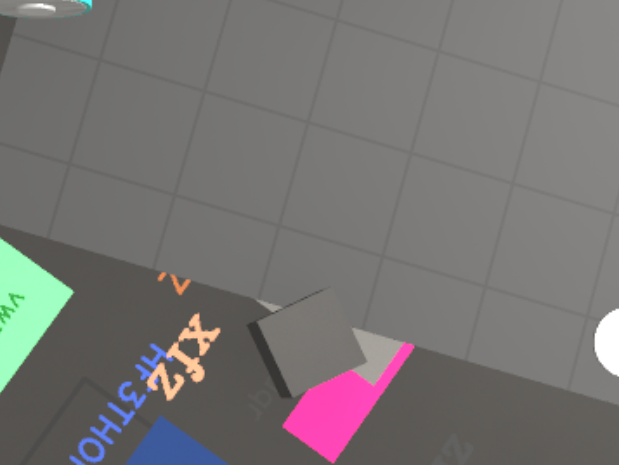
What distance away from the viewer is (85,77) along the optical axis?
547 mm

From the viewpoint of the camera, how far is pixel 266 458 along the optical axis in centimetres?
54.5

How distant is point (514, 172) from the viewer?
0.57 meters

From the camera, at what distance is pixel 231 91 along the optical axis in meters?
0.55

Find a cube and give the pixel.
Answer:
(307, 342)
